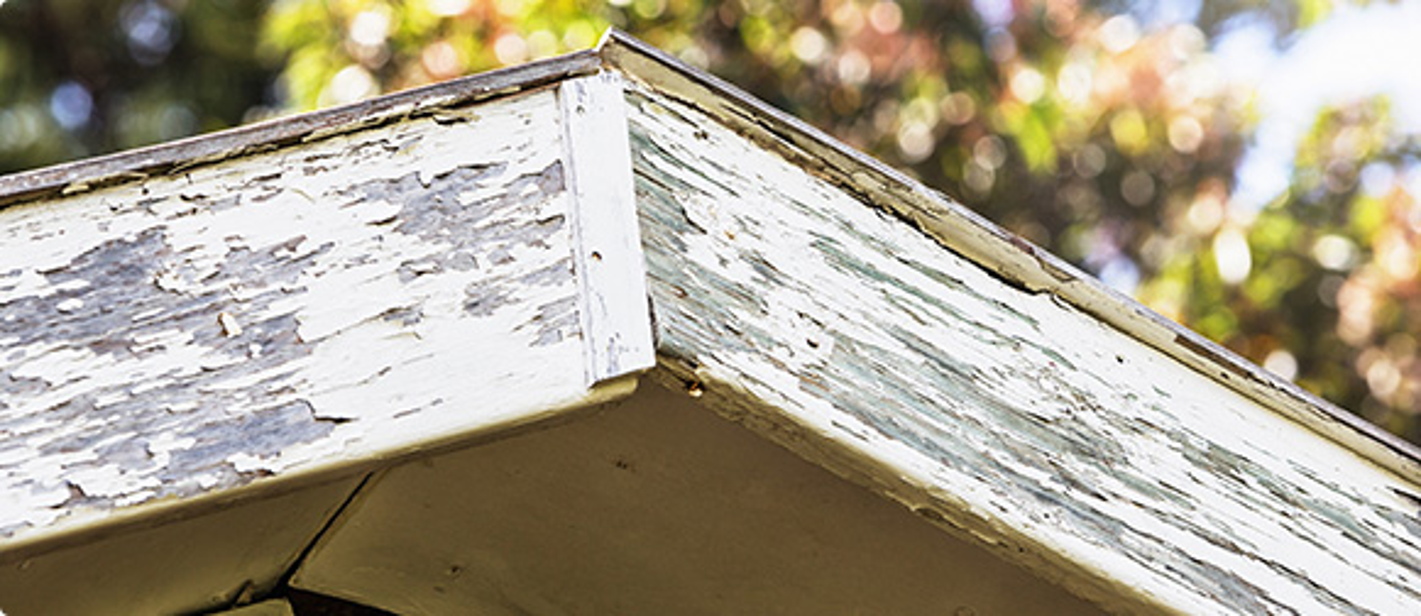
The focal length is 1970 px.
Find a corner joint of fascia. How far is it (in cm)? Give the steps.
Location: (605, 228)
Edge pixels: (590, 77), (620, 375)
Size in pixels = sqrt((620 - 590)^2 + (375 - 77)^2) = 300 px
Actual size: about 19.0 cm
Depth = focal length * actual size / size in pixels = 1970 * 19.0 / 300 = 124.8 cm
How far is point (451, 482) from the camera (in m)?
1.49
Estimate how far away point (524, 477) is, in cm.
148.2
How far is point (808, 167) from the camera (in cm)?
142.8
